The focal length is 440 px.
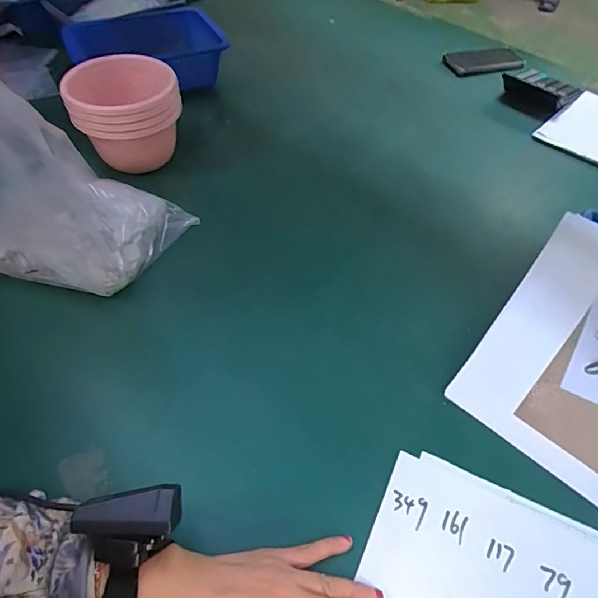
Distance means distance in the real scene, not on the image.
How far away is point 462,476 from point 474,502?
0.02 meters

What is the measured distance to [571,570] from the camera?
1.186 ft

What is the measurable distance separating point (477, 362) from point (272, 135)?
46.9 centimetres

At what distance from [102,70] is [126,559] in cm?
58.3

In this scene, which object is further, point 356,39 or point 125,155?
point 356,39

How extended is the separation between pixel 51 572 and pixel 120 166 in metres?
0.52

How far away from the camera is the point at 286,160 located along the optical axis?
0.68 meters

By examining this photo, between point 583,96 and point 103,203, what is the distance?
2.897ft

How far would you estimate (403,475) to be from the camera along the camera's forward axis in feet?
1.33

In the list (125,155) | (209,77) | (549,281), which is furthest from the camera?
(209,77)

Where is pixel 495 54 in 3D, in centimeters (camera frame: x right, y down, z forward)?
(41.2, -51.4, 91.4)

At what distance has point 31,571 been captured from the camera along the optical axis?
0.938 ft

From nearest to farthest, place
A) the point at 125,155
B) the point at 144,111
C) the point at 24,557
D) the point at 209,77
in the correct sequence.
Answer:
the point at 24,557 → the point at 144,111 → the point at 125,155 → the point at 209,77

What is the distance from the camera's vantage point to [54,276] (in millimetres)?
495

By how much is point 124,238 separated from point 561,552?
1.778 ft

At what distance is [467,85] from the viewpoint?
2.856 ft

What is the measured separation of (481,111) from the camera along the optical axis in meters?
0.82

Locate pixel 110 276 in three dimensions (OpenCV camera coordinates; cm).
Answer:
(-21.3, -2.5, 49.2)

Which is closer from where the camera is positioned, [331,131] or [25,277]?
[25,277]

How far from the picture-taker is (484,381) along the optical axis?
0.45 m

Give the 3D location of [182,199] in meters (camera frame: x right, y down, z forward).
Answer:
(-0.166, -0.142, 0.620)

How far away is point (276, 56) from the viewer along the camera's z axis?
0.80 m

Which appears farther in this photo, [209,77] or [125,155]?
[209,77]
